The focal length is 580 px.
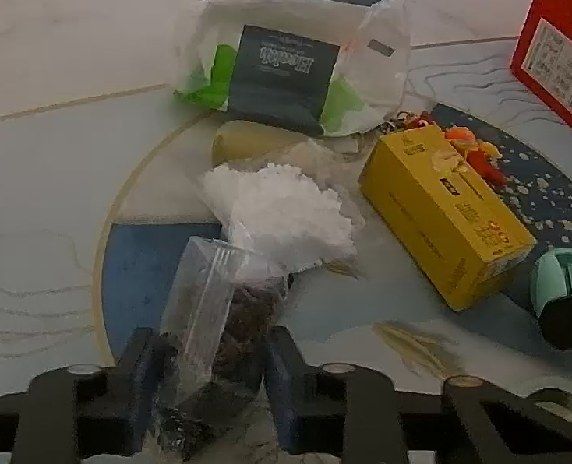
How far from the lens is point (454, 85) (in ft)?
1.095

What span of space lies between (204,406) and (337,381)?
53mm

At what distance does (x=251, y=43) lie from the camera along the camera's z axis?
0.830 ft

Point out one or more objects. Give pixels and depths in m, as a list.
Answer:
- pale roll (248, 138): 0.237 m
- sharpener (562, 280): 0.204 m

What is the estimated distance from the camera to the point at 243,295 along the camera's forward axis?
150 millimetres

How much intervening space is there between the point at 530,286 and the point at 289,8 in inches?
6.20

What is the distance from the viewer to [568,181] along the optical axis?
0.946 feet

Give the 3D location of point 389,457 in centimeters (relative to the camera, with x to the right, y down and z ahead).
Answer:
(1.5, 3.1, 7.5)

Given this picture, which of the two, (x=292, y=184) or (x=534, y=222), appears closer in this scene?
(x=292, y=184)

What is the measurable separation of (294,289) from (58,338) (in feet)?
0.283

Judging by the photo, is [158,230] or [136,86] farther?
[136,86]

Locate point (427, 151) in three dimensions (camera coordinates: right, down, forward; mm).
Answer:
(58, -32, 230)

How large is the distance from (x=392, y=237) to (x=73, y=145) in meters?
0.145

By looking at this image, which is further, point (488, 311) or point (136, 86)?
point (136, 86)

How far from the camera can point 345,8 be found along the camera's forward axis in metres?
0.242

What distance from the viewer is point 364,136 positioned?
0.282m

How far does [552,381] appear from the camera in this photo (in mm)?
203

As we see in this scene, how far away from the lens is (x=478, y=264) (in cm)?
19.8
